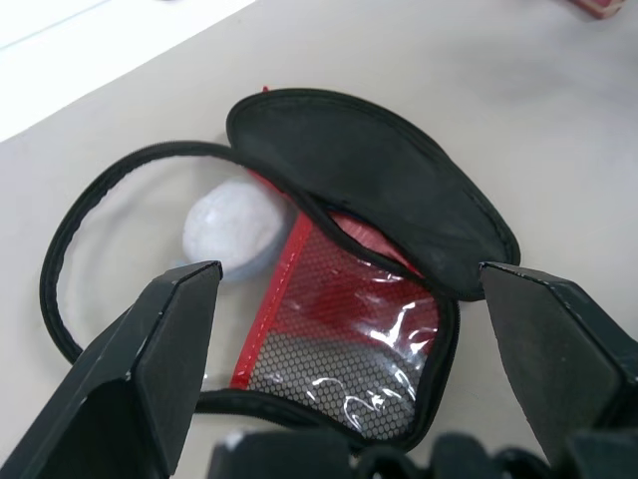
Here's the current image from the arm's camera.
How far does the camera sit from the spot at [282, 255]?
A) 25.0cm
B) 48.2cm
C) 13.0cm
A)
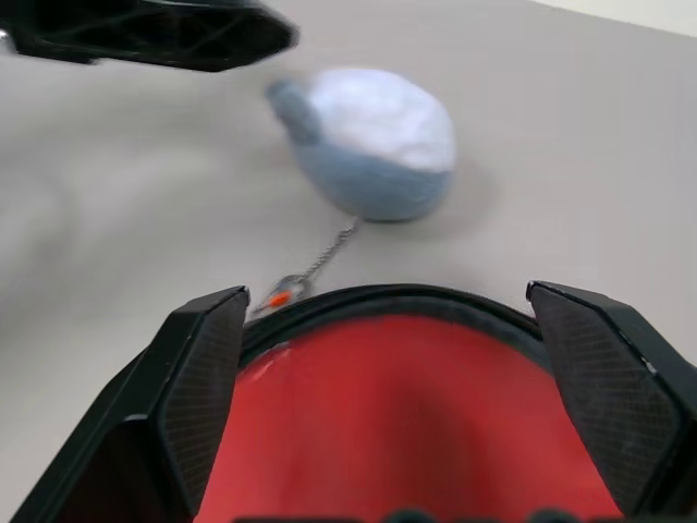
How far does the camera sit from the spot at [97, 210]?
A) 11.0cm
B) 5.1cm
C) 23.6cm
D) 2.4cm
C)
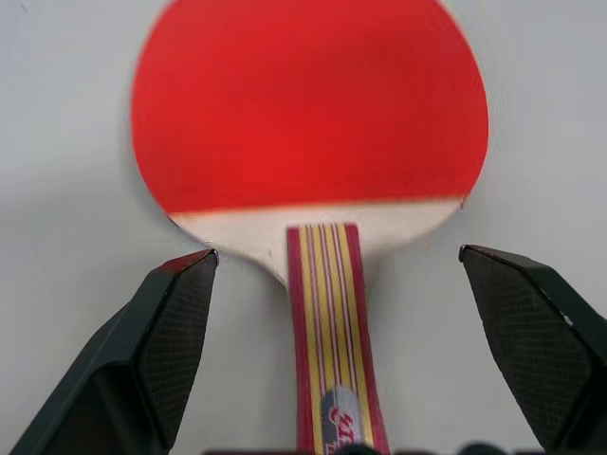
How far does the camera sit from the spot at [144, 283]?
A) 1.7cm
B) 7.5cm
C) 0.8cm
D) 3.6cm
B)
